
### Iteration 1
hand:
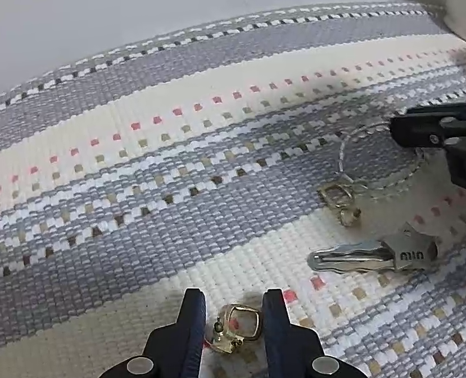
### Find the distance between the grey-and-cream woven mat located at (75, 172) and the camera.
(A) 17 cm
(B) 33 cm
A

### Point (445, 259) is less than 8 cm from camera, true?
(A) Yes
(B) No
B

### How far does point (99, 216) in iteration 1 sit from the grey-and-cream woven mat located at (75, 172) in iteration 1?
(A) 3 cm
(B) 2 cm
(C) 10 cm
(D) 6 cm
A

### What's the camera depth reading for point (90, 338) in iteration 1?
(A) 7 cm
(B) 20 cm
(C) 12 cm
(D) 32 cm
C


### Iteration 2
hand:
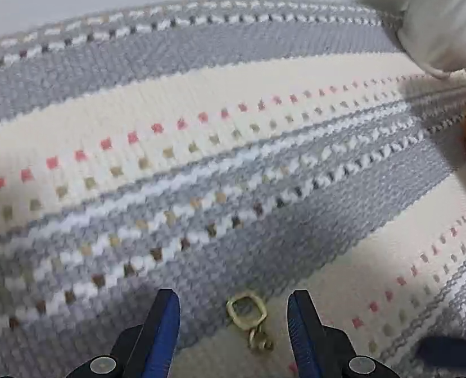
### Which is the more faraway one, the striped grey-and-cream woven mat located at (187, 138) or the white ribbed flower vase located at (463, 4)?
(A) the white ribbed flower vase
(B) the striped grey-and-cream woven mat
A

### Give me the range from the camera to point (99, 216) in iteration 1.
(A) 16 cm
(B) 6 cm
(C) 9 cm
A


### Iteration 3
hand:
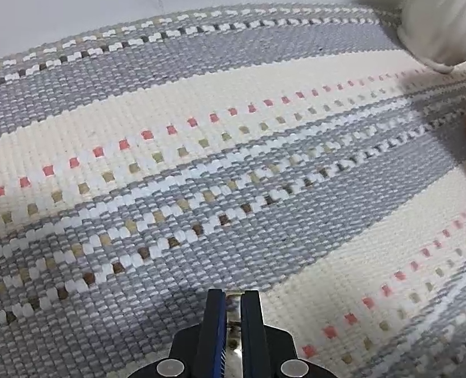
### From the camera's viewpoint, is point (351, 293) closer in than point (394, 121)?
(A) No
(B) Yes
B

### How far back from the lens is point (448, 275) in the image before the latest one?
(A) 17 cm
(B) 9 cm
A

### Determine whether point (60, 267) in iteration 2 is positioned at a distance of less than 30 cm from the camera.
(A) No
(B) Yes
B

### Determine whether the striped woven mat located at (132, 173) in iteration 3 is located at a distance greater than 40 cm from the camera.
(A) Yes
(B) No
B

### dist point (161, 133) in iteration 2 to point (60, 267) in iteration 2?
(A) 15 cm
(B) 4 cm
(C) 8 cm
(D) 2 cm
C

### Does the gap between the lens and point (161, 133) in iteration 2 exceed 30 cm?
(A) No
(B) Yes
A

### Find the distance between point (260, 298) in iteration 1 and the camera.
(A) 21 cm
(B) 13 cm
B

